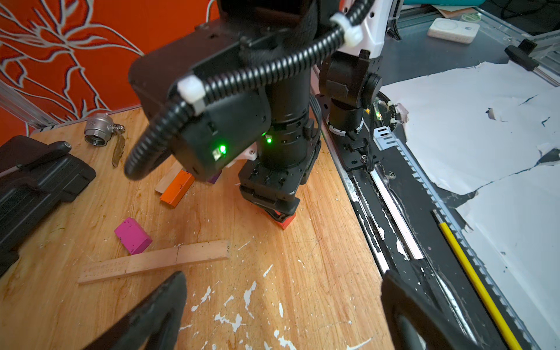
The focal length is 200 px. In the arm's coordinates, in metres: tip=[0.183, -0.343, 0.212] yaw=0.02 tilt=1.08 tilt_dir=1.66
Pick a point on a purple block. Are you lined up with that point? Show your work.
Purple block: pixel (131, 234)
Going straight down, the gripper lands at: (305, 302)
Error right in the picture ≈ -0.273 m
Error up in the picture ≈ 0.089 m
Picture right, in the arm's axes = (cos(yaw), sin(yaw)) = (cos(0.02), sin(0.02)) = (1.000, 0.020)
Picture up, in the arm's axes = (-sin(yaw), cos(yaw)) = (-0.020, 1.000)
Move = error right × picture right + error up × picture up = -0.273 × (1.000, 0.020) + 0.089 × (-0.020, 1.000) = (-0.275, 0.084) m
New position = tip + move = (0.183, -0.343) + (-0.275, 0.084) = (-0.092, -0.259) m
Distance to move = √((-0.275)² + 0.084²) = 0.288 m
Lined up (within 0.02 m)? 0.288 ≥ 0.02, so no
